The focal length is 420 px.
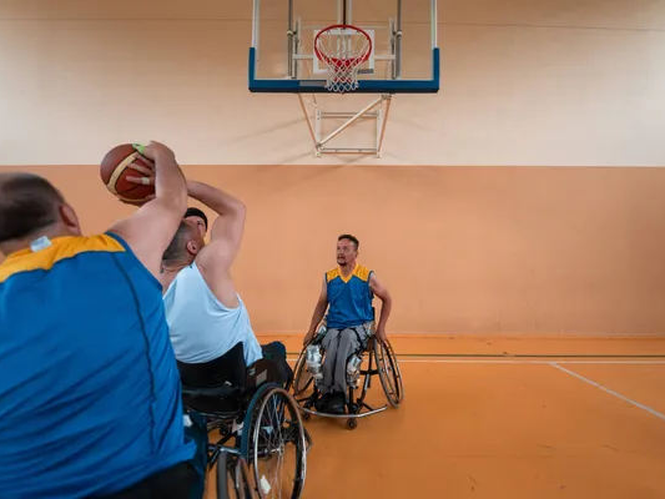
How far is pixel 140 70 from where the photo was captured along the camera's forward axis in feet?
18.1

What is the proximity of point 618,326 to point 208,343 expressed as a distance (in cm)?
556

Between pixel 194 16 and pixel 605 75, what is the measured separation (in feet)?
17.6

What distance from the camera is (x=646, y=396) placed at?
319cm

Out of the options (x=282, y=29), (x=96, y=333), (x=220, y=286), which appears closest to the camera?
(x=96, y=333)

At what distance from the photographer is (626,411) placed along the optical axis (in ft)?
9.42

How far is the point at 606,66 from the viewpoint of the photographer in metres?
5.41

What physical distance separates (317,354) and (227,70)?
4.34m

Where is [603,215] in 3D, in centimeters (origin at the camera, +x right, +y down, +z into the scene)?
(346, -44, 536)

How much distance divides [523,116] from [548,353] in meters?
2.99

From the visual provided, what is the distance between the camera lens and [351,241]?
3134mm

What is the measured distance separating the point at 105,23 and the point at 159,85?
1077mm

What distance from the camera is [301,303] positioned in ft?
17.7

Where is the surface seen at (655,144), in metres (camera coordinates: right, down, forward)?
(4.14, -1.35, 5.35)

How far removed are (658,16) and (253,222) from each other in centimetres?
586

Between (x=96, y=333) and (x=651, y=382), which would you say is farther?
(x=651, y=382)

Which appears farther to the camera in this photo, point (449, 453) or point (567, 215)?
point (567, 215)

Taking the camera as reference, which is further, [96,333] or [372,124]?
[372,124]

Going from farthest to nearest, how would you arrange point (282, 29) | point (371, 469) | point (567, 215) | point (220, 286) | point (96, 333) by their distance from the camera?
point (567, 215), point (282, 29), point (371, 469), point (220, 286), point (96, 333)

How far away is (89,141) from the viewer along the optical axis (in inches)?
216

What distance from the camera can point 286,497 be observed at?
184 centimetres

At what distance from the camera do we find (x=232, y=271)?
5357 mm

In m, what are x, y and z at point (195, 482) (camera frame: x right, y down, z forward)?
(-0.29, 0.48, 0.89)
